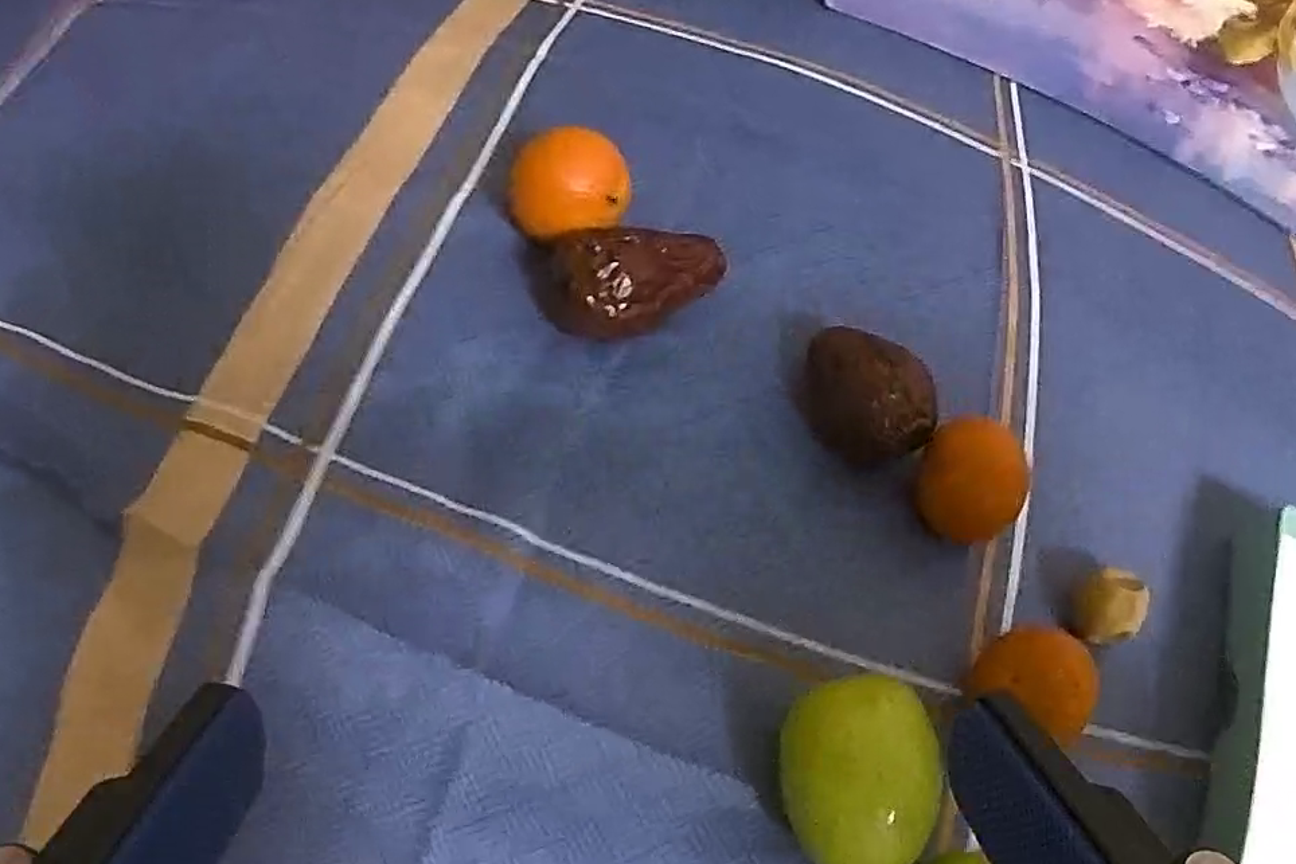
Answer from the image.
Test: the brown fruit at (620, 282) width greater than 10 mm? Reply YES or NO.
YES.
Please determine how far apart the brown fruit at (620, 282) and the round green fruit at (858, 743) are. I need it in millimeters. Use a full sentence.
The straight-line distance between the brown fruit at (620, 282) and the round green fruit at (858, 743) is 135 mm.
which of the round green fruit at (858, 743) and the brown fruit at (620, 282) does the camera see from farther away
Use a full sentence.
Depth comparison of the round green fruit at (858, 743) and the brown fruit at (620, 282): the farther is the brown fruit.
